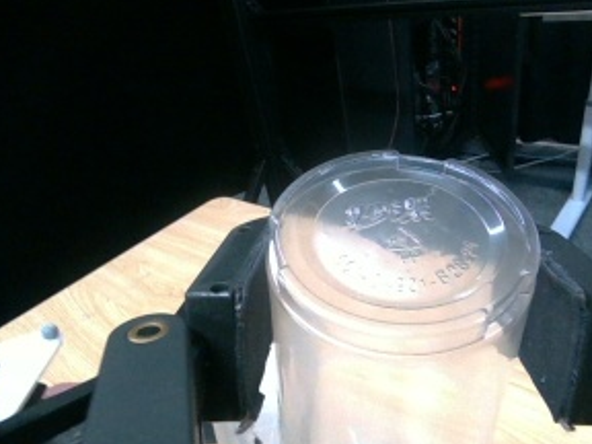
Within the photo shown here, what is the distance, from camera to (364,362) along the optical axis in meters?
0.07

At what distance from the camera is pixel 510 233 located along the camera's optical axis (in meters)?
0.08

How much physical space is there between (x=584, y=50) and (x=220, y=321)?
213.2 centimetres

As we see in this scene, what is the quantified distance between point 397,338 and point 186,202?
1.36 metres

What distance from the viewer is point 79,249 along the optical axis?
3.722 feet

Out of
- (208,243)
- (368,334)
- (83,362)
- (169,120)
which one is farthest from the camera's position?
(169,120)

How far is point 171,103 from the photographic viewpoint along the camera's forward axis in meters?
1.27

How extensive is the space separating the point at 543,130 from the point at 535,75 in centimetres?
25.9

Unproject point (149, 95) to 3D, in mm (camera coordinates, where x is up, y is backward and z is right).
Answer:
(326, -1205, -374)

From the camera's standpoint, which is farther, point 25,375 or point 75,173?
point 75,173

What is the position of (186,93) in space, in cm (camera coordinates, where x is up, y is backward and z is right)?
(36.0, -130.1, -30.4)

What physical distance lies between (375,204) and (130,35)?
120.2 cm

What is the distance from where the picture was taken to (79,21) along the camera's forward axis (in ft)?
3.38

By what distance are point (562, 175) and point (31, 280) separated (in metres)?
1.85

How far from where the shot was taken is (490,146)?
1.83 meters

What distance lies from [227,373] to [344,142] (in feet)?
5.39

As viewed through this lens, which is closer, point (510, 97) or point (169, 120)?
point (169, 120)

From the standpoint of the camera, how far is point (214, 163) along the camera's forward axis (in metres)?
1.45

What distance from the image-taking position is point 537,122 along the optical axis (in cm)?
195.9

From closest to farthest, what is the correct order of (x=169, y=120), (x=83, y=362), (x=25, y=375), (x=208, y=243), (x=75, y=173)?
1. (x=25, y=375)
2. (x=83, y=362)
3. (x=208, y=243)
4. (x=75, y=173)
5. (x=169, y=120)

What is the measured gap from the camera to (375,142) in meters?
1.62

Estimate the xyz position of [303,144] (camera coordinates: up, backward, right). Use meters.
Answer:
(0.302, -1.771, 0.033)

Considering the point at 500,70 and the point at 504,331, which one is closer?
the point at 504,331
